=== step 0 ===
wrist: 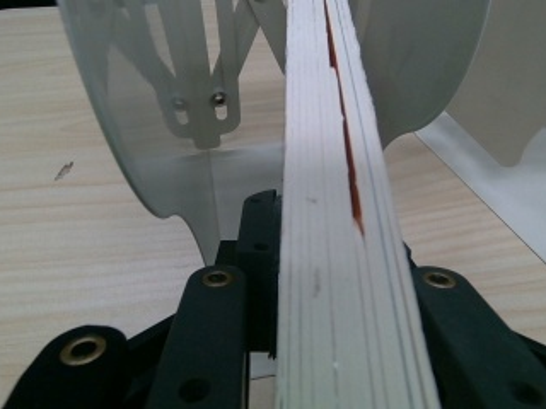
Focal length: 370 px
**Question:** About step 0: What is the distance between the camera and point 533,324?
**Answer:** 17.0 cm

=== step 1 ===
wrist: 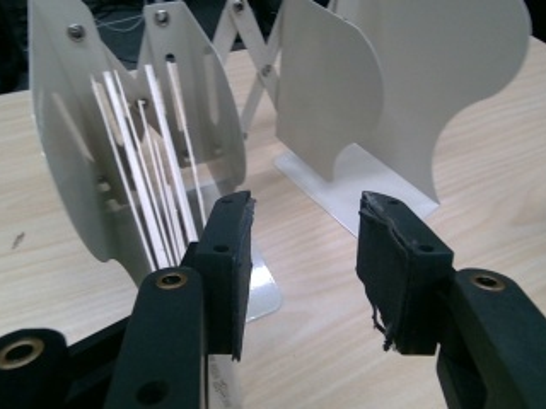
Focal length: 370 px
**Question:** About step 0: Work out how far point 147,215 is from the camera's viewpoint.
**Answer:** 20.6 cm

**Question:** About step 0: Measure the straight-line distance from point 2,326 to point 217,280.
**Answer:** 14.8 cm

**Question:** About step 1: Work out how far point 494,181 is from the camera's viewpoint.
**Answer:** 35.1 cm

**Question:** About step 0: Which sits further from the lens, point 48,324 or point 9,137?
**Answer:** Point 9,137

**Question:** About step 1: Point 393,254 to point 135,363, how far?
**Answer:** 5.7 cm

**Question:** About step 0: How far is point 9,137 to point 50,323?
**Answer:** 14.0 cm

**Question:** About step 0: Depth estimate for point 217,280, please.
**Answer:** 7.7 cm

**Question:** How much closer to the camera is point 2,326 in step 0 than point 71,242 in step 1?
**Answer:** 12.7 cm

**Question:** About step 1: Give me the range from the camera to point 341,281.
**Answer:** 27.9 cm

